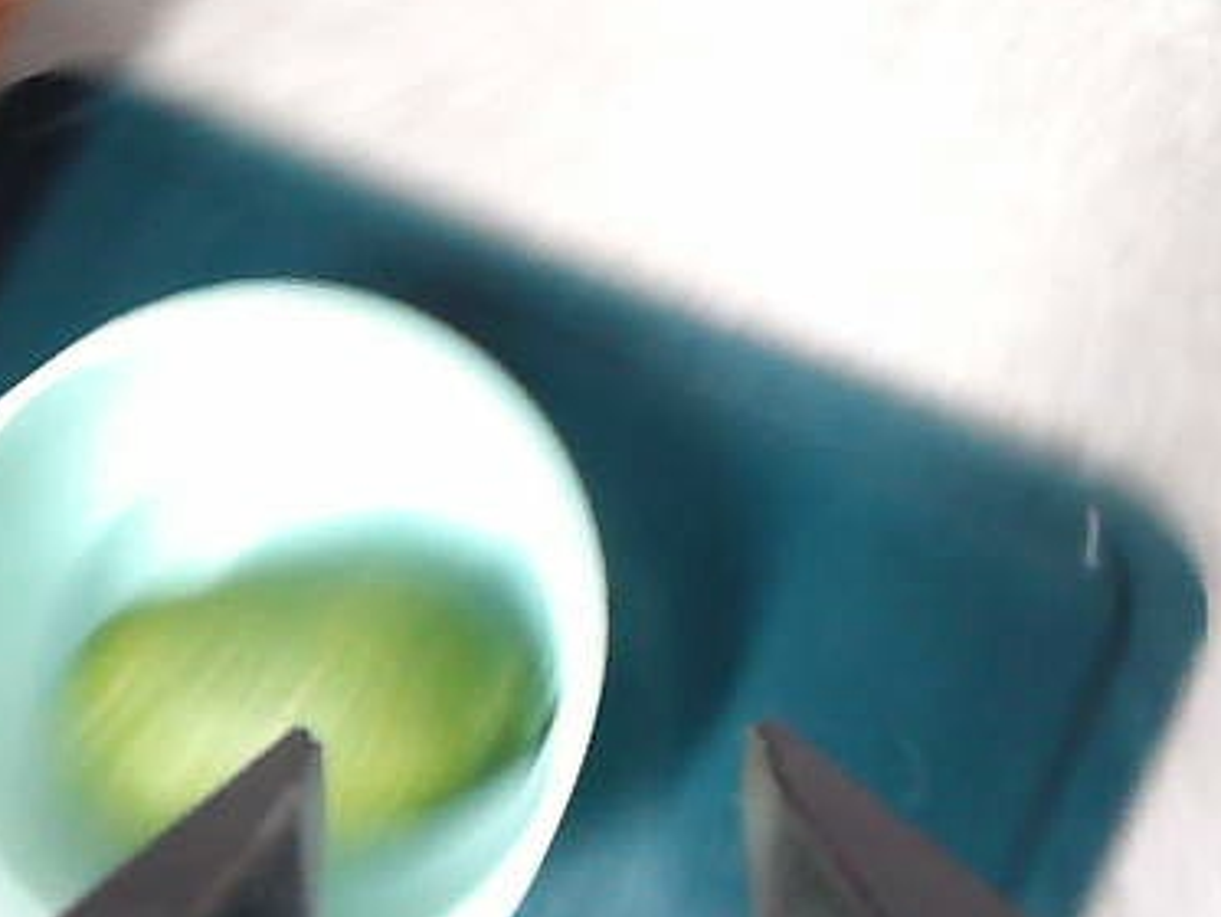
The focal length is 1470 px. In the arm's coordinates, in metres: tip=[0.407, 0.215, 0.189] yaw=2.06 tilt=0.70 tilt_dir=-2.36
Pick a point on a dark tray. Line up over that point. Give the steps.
Dark tray: at (839, 564)
Going straight down, the gripper lands at: (723, 828)
Error right in the image ≈ 0.023 m
Error up in the image ≈ 0.047 m
Image right, in the arm's axes = (cos(yaw), sin(yaw)) = (cos(2.06), sin(2.06)) = (-0.470, 0.883)
Image up, in the arm's axes = (-sin(yaw), cos(yaw)) = (-0.883, -0.470)
Move = error right × image right + error up × image up = 0.023 × (-0.470, 0.883) + 0.047 × (-0.883, -0.470) = (-0.052, -0.002) m
Goal = tip + move = (0.407, 0.215) + (-0.052, -0.002) = (0.355, 0.213) m
Distance to move = √((-0.052)² + (-0.002)²) = 0.052 m
Already lined up (within 0.02 m)? 0.052 ≥ 0.02, so no
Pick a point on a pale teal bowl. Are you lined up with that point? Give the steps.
Pale teal bowl: at (234, 424)
Going straight down, the gripper lands at: (723, 828)
Error right in the image ≈ -0.086 m
Error up in the image ≈ 0.071 m
Image right, in the arm's axes = (cos(yaw), sin(yaw)) = (cos(2.06), sin(2.06)) = (-0.470, 0.883)
Image up, in the arm's axes = (-sin(yaw), cos(yaw)) = (-0.883, -0.470)
Move = error right × image right + error up × image up = -0.086 × (-0.470, 0.883) + 0.071 × (-0.883, -0.470) = (-0.022, -0.109) m
Goal = tip + move = (0.407, 0.215) + (-0.022, -0.109) = (0.385, 0.106) m
Distance to move = √((-0.022)² + (-0.109)²) = 0.111 m
Lined up (within 0.02 m)? 0.111 ≥ 0.02, so no
